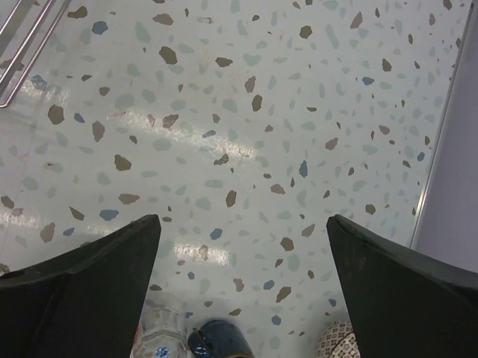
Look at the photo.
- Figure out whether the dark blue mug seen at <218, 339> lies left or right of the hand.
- Left
